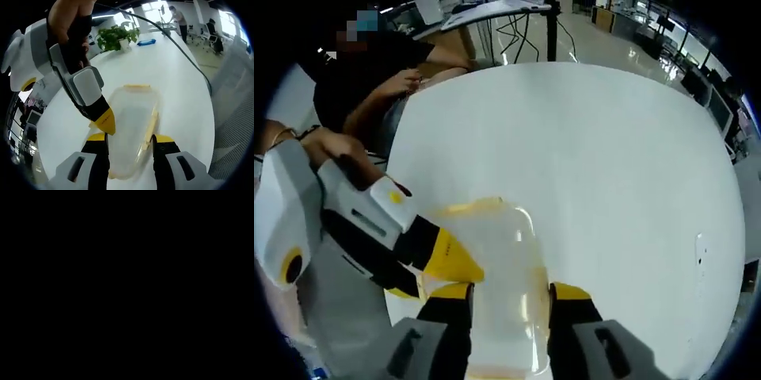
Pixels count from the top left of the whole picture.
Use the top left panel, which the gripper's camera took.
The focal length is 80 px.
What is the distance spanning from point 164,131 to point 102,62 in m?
0.728

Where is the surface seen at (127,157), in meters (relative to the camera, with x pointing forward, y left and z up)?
(0.145, 0.005, -0.133)

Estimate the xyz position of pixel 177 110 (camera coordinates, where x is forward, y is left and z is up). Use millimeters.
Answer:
(182, -118, -39)

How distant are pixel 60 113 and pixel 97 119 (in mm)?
474

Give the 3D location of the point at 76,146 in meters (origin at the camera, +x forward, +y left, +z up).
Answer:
(0.193, 0.168, -0.164)

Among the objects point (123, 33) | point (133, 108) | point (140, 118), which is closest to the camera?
point (140, 118)

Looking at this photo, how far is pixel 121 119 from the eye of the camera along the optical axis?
0.720ft

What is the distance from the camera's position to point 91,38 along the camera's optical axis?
3.822 m

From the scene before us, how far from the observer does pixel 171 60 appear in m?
0.346

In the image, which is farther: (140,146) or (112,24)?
(112,24)

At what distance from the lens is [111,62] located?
581 millimetres

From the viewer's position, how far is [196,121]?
0.141 metres

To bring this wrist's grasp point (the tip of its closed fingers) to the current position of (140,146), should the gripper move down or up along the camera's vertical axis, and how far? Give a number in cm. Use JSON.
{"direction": "down", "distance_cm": 5.9}

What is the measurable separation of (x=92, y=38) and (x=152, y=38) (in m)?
4.753

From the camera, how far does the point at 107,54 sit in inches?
33.79

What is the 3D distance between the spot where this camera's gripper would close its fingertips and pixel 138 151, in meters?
0.076

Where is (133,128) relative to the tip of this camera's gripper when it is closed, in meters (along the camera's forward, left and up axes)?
(0.067, -0.012, -0.030)

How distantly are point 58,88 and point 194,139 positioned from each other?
117.7cm

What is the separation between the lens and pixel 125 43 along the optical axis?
598 mm

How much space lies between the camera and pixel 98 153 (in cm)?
5.3

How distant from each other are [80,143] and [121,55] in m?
0.640

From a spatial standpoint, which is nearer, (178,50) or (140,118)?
(140,118)

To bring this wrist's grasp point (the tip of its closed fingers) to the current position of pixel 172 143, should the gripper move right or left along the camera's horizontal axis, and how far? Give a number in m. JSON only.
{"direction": "right", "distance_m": 0.050}

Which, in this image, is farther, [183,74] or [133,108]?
[183,74]

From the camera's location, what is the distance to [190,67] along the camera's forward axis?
10.59 inches

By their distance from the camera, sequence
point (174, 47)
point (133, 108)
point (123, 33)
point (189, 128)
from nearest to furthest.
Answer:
point (189, 128) → point (133, 108) → point (174, 47) → point (123, 33)

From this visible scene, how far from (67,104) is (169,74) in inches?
21.79
